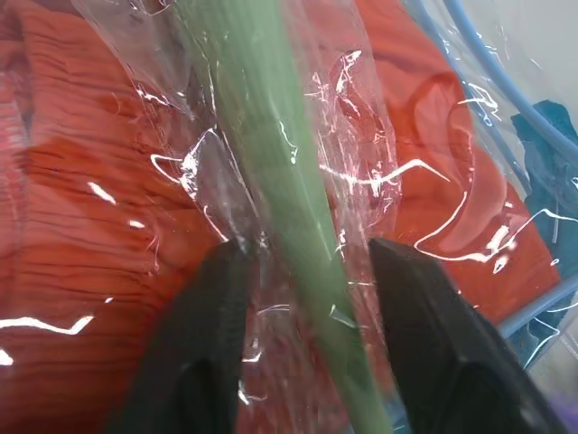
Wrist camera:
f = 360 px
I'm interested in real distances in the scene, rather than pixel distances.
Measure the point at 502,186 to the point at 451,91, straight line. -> Roughly 4 centimeters.
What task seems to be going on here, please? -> The gripper seems to be reaching to pick up a long green item in clear plastic wrapping.
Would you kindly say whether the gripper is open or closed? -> It looks open.
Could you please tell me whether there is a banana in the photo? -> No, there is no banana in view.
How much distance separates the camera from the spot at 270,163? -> Roughly 9 centimeters.
